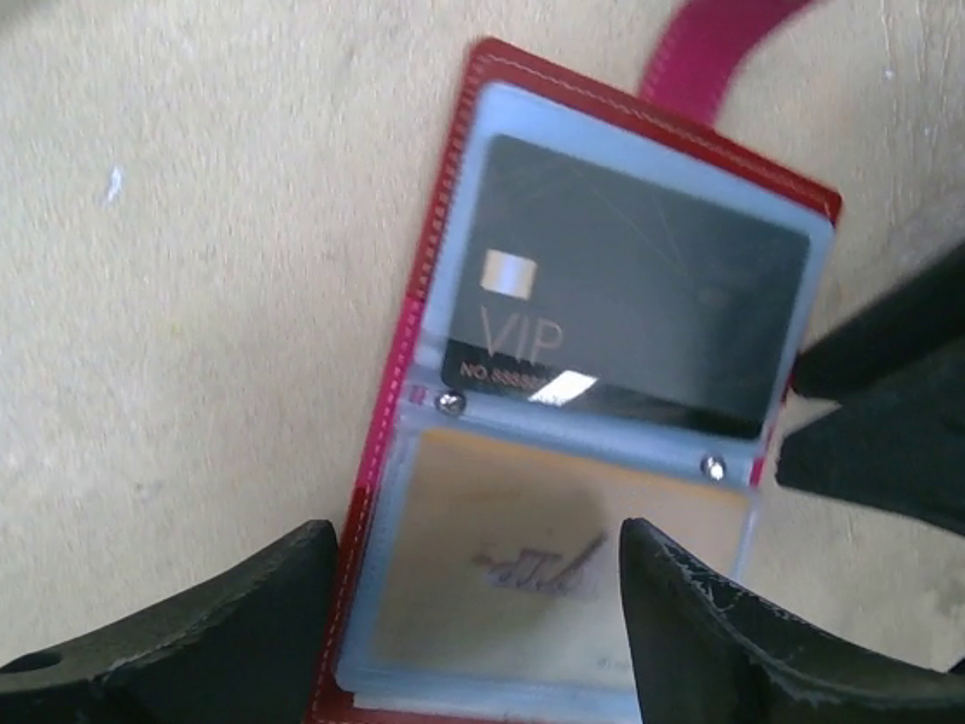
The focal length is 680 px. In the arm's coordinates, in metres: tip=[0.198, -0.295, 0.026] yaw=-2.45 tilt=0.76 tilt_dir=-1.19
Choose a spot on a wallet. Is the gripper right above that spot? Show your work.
Wallet: at (617, 267)
Going straight down, the gripper lands at: (472, 531)
Offset right in the picture ≈ 0.033 m
Offset up in the picture ≈ 0.059 m
Picture right, in the arm's axes = (cos(yaw), sin(yaw)) = (cos(-2.45), sin(-2.45)) = (-0.770, -0.638)
Picture up, in the arm's axes = (-sin(yaw), cos(yaw)) = (0.638, -0.770)
Move = offset right × picture right + offset up × picture up = 0.033 × (-0.770, -0.638) + 0.059 × (0.638, -0.770) = (0.012, -0.066) m
Target = tip + move = (0.198, -0.295) + (0.012, -0.066) = (0.210, -0.361) m
Distance to move = √(0.012² + (-0.066)²) = 0.067 m
Lined up (within 0.02 m)? 0.067 ≥ 0.02, so no
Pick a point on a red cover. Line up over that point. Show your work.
Red cover: at (494, 61)
Going straight down, the gripper lands at: (472, 531)
Offset right in the picture ≈ 0.006 m
Offset up in the picture ≈ 0.103 m
Picture right, in the arm's axes = (cos(yaw), sin(yaw)) = (cos(-2.45), sin(-2.45)) = (-0.770, -0.638)
Picture up, in the arm's axes = (-sin(yaw), cos(yaw)) = (0.638, -0.770)
Move = offset right × picture right + offset up × picture up = 0.006 × (-0.770, -0.638) + 0.103 × (0.638, -0.770) = (0.061, -0.083) m
Target = tip + move = (0.198, -0.295) + (0.061, -0.083) = (0.259, -0.378) m
Distance to move = √(0.061² + (-0.083)²) = 0.103 m
Lined up to begin with (within 0.02 m)? 0.103 ≥ 0.02, so no
